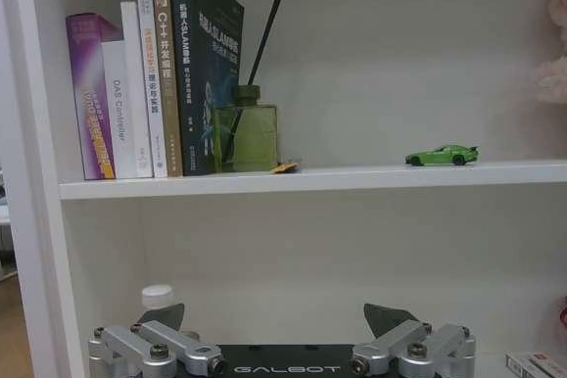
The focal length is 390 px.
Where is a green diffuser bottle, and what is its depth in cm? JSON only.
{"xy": [246, 124], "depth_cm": 52.9}
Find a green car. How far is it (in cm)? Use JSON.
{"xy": [448, 154], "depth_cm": 46.1}
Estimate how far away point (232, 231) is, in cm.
68.7
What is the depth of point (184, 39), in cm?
45.8
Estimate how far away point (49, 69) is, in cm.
43.9
